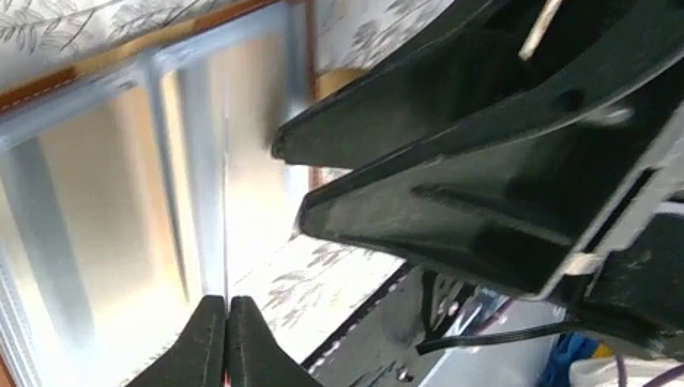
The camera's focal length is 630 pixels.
**Question:** Looking at this photo, what's the depth of point (46, 359)? In cm, please.
**Answer:** 16.4 cm

**Question:** How distant is point (411, 123) from point (19, 21)? In cm, please.
**Answer:** 13.1 cm

**Question:** Let me know the depth of point (411, 123). In cm, please.
**Answer:** 22.5 cm

**Question:** What depth does the camera see point (174, 202) at? In cm, please.
**Answer:** 19.2 cm

**Question:** Which is at less depth: point (15, 212) or point (196, 66)?
**Answer:** point (15, 212)

**Question:** how far point (15, 212) from point (46, 359)
In cm, please.
**Answer:** 4.7 cm

**Question:** How distant is point (196, 66) from point (174, 202)? In cm, please.
**Answer:** 4.2 cm

